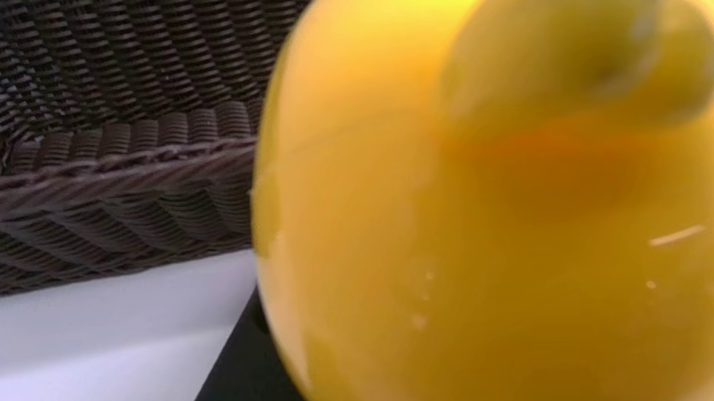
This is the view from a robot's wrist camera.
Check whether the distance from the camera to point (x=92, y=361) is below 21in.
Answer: Yes
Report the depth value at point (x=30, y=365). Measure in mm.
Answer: The camera is 258mm from point (x=30, y=365).
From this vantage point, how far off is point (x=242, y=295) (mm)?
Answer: Estimated at 271mm.
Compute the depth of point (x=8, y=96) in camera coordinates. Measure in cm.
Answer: 33.9cm, roughly.
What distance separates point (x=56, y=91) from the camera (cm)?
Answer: Maybe 34.4cm.
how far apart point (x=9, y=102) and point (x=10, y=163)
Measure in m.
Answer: ~0.042m
